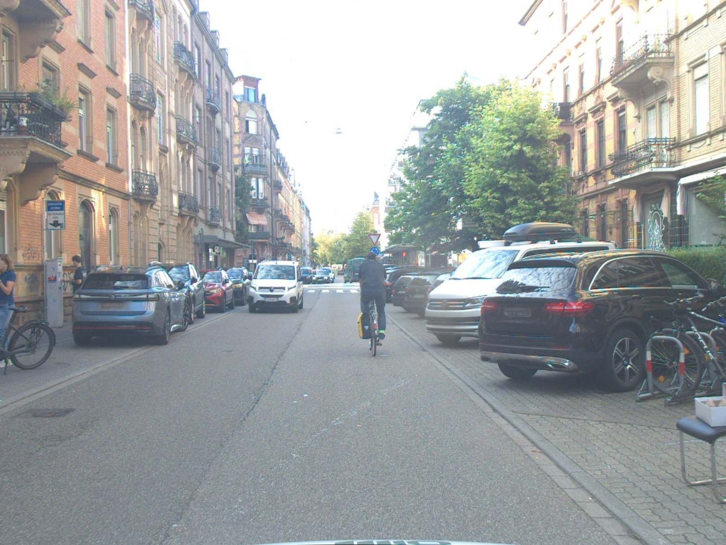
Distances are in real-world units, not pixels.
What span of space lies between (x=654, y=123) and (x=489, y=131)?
22.0 feet

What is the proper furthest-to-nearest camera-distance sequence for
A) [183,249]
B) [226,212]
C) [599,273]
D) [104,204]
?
1. [226,212]
2. [183,249]
3. [104,204]
4. [599,273]

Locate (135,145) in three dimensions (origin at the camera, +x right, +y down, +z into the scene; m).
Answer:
(-9.22, -4.91, 29.55)

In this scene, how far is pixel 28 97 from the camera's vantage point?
1626 centimetres

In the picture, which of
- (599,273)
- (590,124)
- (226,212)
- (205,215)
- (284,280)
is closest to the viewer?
(599,273)

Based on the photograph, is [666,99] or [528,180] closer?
[666,99]

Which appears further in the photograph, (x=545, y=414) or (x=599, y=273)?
(x=599, y=273)

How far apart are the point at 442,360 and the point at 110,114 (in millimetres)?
18813

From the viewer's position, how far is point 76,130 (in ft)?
73.6

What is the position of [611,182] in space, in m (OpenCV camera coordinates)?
(9.78, -3.36, 28.92)

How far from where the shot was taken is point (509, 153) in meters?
30.7

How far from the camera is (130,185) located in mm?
28180

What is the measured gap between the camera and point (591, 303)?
8.52 m

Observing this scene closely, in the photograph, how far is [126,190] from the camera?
27.8 m

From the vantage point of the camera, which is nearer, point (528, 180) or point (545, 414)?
point (545, 414)

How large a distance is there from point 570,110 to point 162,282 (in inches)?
1111

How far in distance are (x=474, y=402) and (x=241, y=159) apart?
238 feet

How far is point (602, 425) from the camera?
7.03 metres

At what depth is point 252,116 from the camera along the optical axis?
3130 inches

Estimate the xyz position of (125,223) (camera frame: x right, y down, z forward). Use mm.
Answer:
(-8970, -1775, 27619)

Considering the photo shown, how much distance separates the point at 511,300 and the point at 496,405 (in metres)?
1.44

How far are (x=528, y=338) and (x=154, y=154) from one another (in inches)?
1020

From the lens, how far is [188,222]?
38.8 meters
